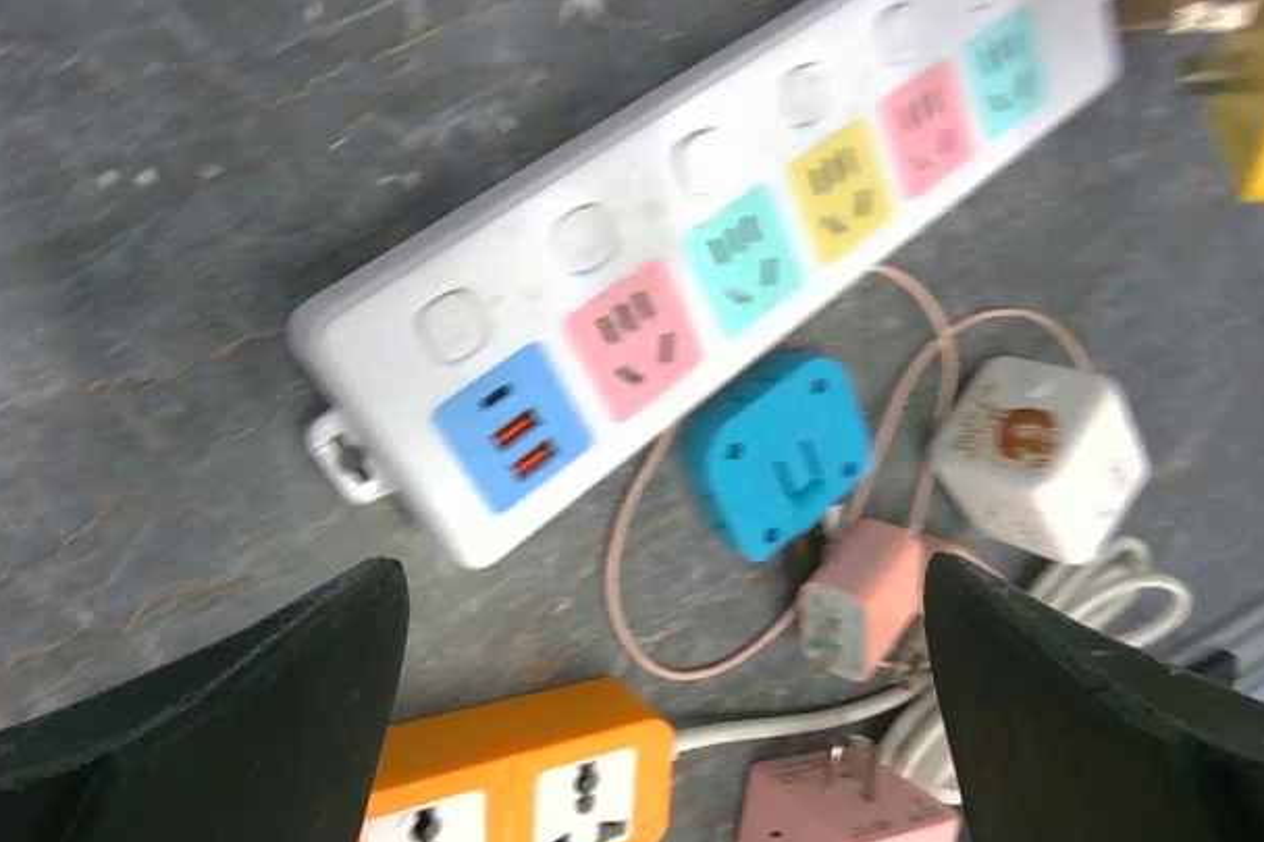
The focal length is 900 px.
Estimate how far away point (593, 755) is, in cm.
26.8
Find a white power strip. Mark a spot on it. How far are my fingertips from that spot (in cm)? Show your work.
Where the fingertips would meet: pixel (661, 577), depth ≈ 14.9 cm
White power strip: pixel (508, 352), depth ≈ 22.6 cm
Ahead = object depth − fingertip depth = 22.6 − 14.9 = 7.7 cm
Right of the fingertips ≈ -4.0 cm
Down from the fingertips ≈ -4.7 cm
Distance = √(ahead² + right² + down²) = √(7.7² + (-4.0)² + (-4.7)²) = 9.9 cm
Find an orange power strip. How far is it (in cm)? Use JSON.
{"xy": [520, 795], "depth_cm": 25.6}
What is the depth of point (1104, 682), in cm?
9.1
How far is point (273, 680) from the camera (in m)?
0.099
